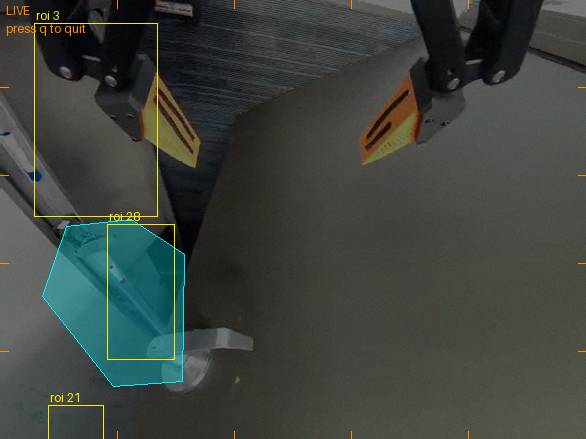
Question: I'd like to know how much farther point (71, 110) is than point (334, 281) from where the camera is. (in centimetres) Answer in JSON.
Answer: {"estimate_cm": 37.4}

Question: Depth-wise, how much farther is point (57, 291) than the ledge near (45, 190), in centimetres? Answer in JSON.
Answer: {"estimate_cm": 9.2}

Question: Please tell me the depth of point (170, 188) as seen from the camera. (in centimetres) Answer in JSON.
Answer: {"estimate_cm": 142.6}

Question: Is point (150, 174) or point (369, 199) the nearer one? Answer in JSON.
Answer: {"estimate": "point (369, 199)"}

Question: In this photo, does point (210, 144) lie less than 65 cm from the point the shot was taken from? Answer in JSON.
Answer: {"estimate": false}

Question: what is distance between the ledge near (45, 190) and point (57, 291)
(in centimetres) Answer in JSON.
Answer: {"estimate_cm": 30.9}

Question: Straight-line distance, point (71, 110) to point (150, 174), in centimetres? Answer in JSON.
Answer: {"estimate_cm": 53.1}

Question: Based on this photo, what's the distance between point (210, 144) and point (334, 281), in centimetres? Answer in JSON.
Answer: {"estimate_cm": 109.1}

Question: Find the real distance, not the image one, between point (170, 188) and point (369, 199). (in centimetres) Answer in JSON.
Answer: {"estimate_cm": 135.9}

